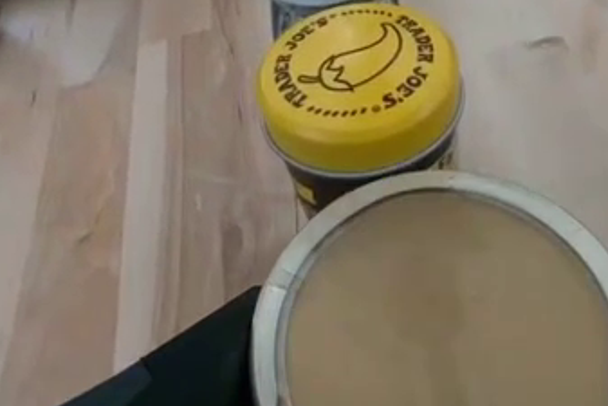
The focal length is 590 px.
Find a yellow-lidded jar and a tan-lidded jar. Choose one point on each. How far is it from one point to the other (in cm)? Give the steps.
Yellow-lidded jar: at (359, 80), depth ≈ 13.2 cm
Tan-lidded jar: at (448, 347), depth ≈ 8.6 cm
Offset in the image plane ≈ 5.2 cm
Depth offset = 13.2 - 8.6 = 4.6 cm
Distance = sqrt(offset in the image plane^2 + depth offset^2) = sqrt(5.2^2 + 4.6^2) = 6.9 cm
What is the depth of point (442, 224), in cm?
9.6
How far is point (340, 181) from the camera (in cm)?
13.5
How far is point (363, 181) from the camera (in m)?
0.134
